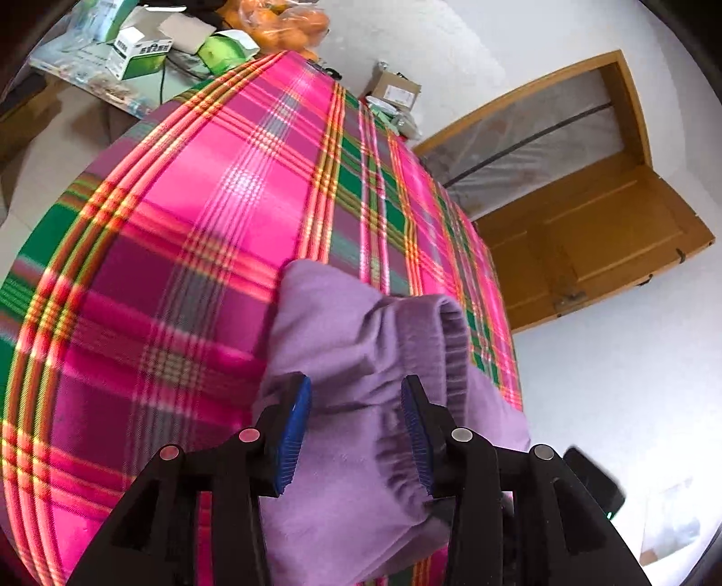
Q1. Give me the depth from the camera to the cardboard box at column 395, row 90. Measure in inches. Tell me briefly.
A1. 37.4 inches from the camera.

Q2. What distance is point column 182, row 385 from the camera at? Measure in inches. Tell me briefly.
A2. Roughly 4.4 inches.

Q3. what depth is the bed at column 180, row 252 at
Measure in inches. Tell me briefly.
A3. Maybe 5.1 inches.

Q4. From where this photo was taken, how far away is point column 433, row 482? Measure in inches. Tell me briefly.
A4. Around 2.5 inches.

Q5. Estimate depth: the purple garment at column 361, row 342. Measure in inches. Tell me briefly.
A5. It's roughly 6.3 inches from the lens.

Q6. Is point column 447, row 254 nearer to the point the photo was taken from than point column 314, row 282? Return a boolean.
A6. false

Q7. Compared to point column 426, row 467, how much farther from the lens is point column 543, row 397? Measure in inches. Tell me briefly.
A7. By about 44.3 inches.

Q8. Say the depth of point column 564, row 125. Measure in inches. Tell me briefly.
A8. It's about 45.1 inches away.

